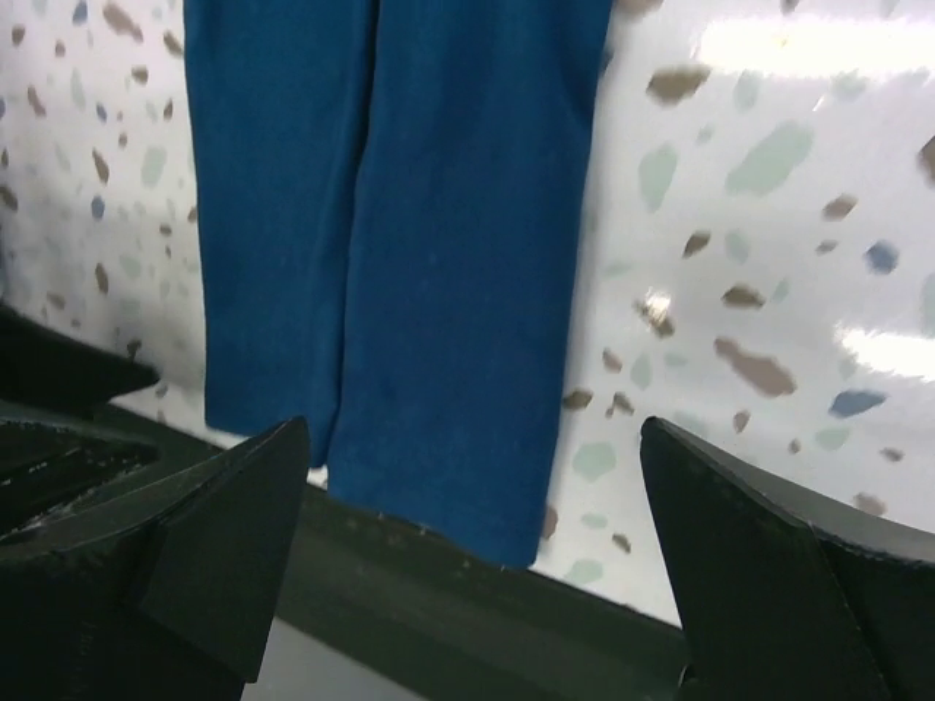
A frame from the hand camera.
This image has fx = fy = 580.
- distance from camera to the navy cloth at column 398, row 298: 257 mm
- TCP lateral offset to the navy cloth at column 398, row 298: left: 35 mm
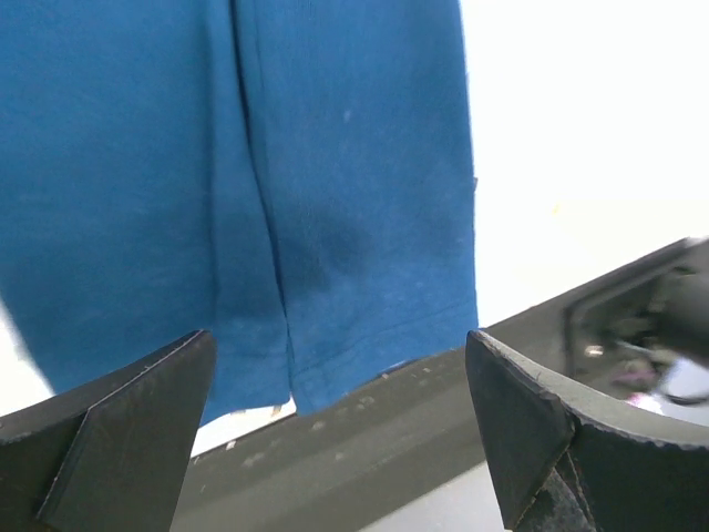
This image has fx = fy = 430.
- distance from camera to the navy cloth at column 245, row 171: 173 mm
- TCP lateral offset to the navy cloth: left: 38 mm
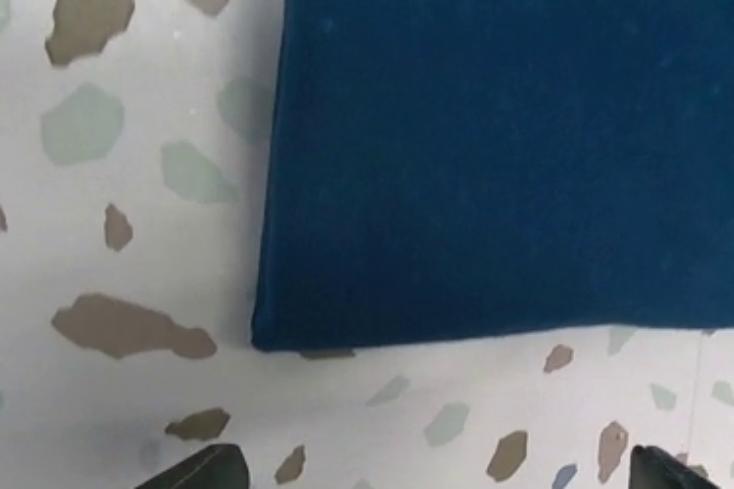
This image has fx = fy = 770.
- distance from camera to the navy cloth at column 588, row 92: 178 mm
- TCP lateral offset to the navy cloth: right: 35 mm
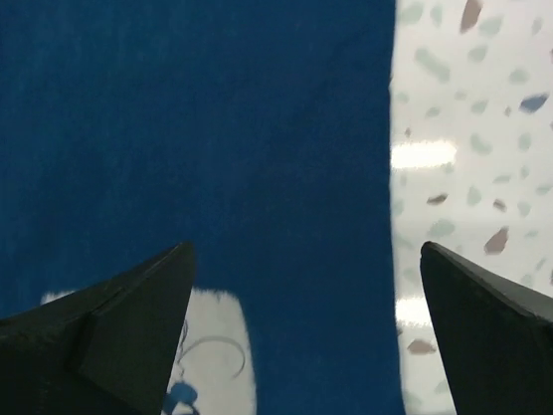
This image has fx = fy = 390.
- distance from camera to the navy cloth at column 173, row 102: 301 mm
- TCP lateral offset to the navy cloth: left: 105 mm
